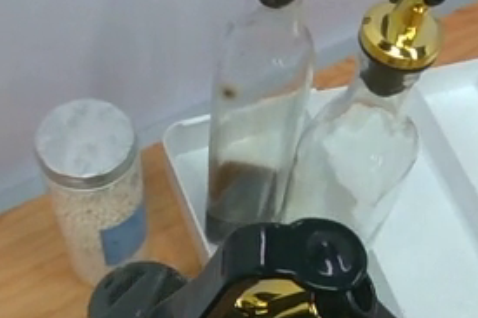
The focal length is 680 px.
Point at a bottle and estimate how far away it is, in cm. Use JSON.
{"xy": [265, 72], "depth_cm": 35.8}
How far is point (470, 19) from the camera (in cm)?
67.9
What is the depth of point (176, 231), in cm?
52.8
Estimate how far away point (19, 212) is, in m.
0.524
